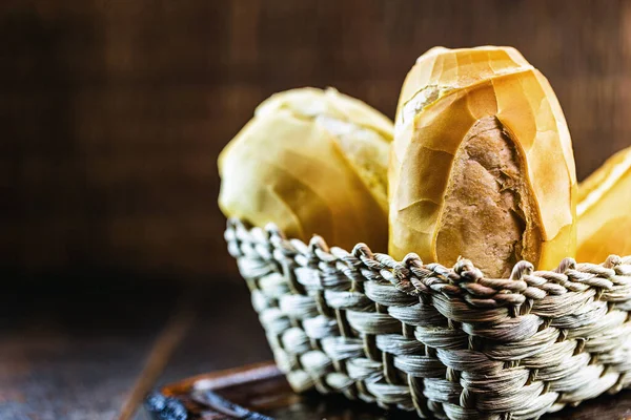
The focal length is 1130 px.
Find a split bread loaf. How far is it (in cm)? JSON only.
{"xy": [482, 164], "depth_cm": 44.5}
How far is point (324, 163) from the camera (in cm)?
50.3
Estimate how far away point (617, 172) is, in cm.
49.4
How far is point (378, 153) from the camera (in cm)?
51.8
